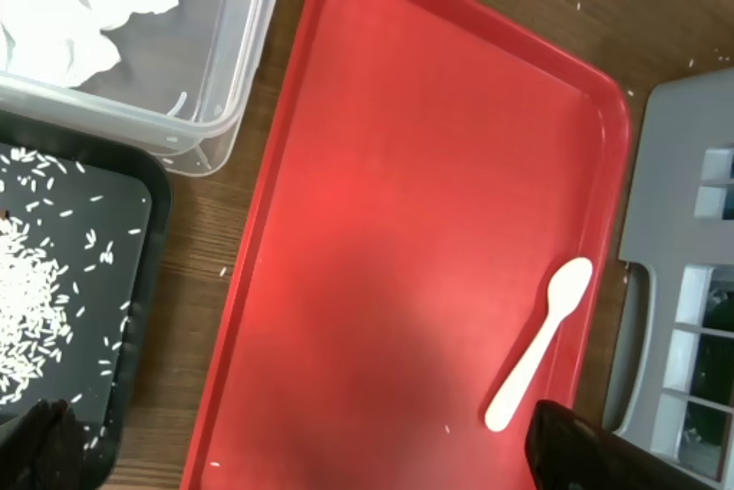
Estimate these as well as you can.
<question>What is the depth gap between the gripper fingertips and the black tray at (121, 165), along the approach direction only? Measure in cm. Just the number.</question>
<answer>18.9</answer>
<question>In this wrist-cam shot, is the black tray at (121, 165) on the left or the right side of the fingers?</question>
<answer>left</answer>
